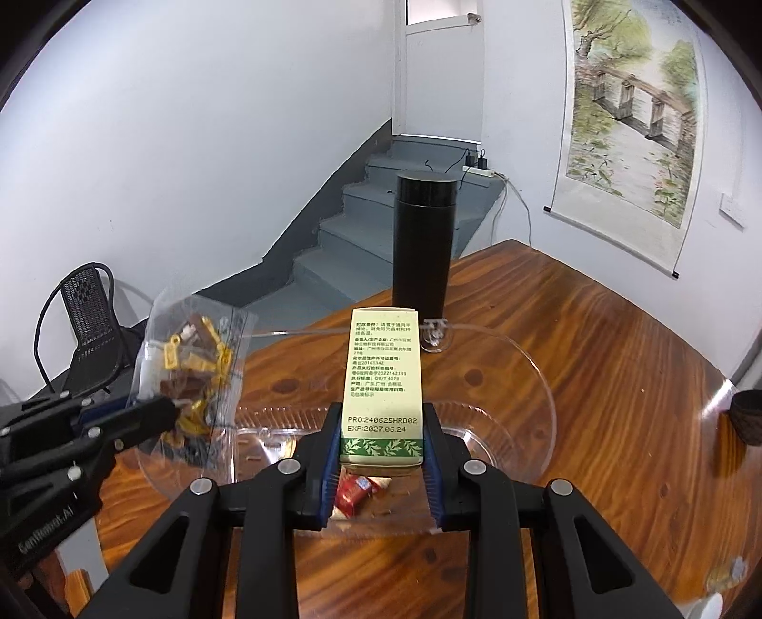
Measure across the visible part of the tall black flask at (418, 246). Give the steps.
Actual span ~ 5.9 cm
Opposite edges: (393, 245), (451, 249)
Apparent span = sqrt((451 - 393)**2 + (249 - 245)**2) = 58 px
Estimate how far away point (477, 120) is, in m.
1.288
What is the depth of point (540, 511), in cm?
6.0
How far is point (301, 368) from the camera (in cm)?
34.6
